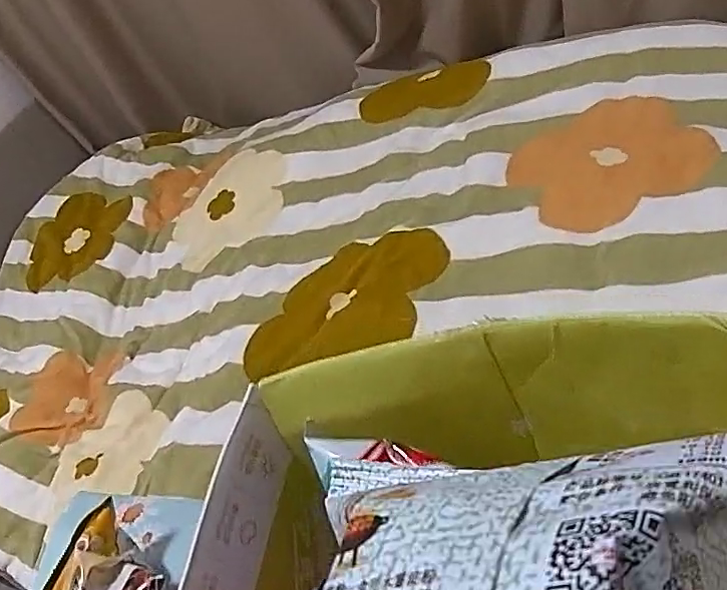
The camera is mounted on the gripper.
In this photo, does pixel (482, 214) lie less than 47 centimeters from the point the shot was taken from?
No.

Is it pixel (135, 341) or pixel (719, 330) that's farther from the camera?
Pixel (135, 341).

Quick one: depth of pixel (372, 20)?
Around 134.9 centimeters.

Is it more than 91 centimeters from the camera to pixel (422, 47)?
Yes.

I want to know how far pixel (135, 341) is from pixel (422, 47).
Around 84.2 centimeters.

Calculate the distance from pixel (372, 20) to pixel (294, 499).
Around 128.1 centimeters.

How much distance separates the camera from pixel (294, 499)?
Around 30.7 centimeters.

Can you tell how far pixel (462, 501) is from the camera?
Around 9.6 centimeters.

